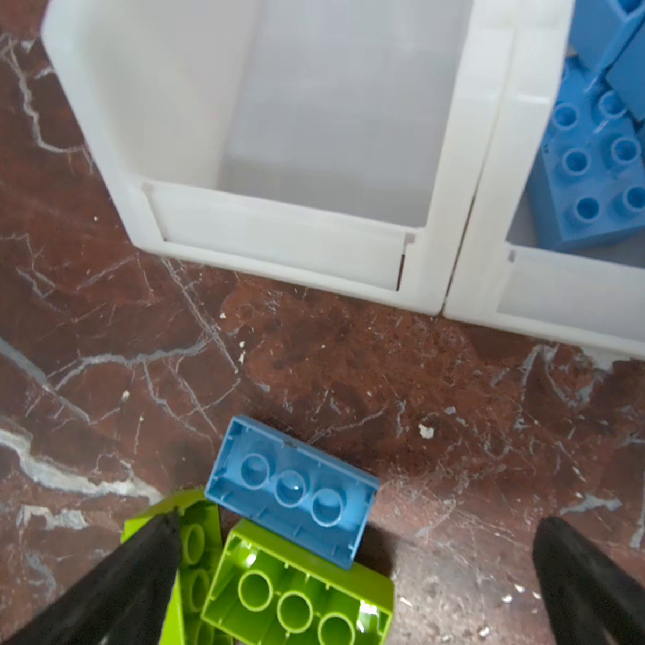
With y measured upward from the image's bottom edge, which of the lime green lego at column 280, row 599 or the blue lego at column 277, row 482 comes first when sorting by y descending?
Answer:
The blue lego
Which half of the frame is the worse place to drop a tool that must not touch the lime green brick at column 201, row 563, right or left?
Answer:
Left
